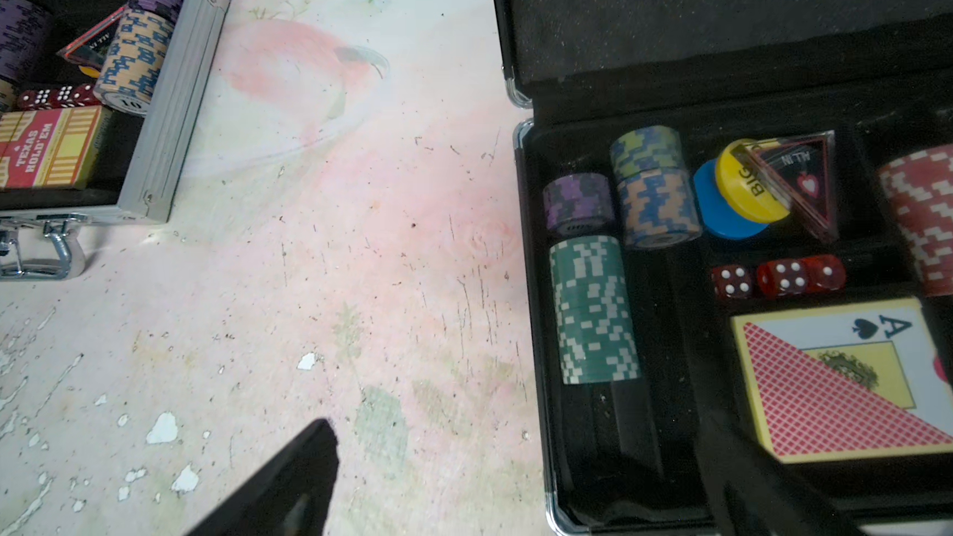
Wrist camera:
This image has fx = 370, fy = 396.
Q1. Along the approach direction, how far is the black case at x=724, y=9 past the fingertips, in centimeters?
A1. Approximately 17.5 cm.

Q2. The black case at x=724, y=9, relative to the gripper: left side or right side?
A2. Right.

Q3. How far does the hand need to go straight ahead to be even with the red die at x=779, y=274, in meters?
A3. Approximately 0.104 m.

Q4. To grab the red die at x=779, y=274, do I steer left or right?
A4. Right.

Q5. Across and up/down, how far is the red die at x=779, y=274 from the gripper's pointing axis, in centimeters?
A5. 14.9 cm to the right and 2.9 cm down.

